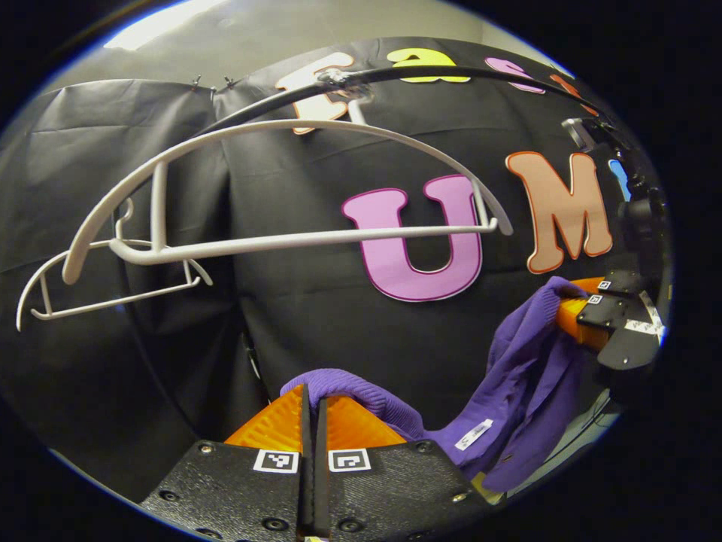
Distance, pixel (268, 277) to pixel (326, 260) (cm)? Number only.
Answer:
15.8
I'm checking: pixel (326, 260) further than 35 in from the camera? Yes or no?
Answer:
no
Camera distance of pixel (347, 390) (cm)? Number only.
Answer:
11.9
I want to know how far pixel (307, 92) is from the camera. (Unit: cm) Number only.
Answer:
15.3
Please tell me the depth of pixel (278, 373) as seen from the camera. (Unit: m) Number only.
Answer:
0.581
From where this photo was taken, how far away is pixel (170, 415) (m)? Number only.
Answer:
0.288
